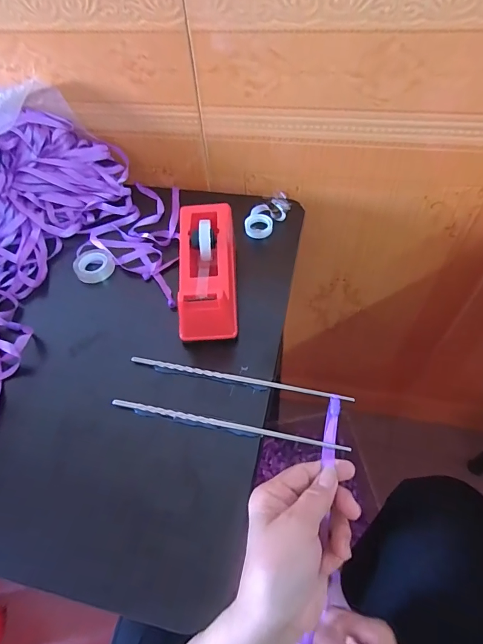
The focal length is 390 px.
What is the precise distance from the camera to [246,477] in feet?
1.07

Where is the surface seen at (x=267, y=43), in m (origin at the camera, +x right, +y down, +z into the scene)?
(0.030, -0.318, 0.441)

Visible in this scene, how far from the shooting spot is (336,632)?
0.37 m

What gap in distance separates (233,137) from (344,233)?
0.754ft

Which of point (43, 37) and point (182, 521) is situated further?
point (43, 37)

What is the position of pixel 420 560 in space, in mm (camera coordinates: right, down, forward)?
(246, 327, 531)

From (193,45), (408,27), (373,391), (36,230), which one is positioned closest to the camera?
(408,27)

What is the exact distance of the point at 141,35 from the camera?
45.9cm

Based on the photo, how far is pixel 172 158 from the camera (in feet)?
1.93

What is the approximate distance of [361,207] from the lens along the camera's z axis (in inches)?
23.08

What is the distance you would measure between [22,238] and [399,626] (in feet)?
2.33

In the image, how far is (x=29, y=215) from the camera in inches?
20.64

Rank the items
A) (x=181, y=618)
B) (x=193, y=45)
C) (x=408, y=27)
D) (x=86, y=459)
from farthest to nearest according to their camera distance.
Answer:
(x=193, y=45)
(x=408, y=27)
(x=86, y=459)
(x=181, y=618)

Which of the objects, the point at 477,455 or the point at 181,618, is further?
the point at 477,455

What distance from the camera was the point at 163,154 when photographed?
0.59m

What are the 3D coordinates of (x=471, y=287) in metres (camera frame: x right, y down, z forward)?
(0.394, -0.059, 0.662)

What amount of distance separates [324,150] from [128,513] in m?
0.49

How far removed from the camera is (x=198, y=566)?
0.29 m

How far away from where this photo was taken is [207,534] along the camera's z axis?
0.30 m

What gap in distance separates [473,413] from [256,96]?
94.0cm

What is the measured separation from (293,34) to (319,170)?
0.562 ft

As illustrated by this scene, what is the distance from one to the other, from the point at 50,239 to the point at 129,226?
106 millimetres

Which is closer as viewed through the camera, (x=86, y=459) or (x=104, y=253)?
(x=86, y=459)
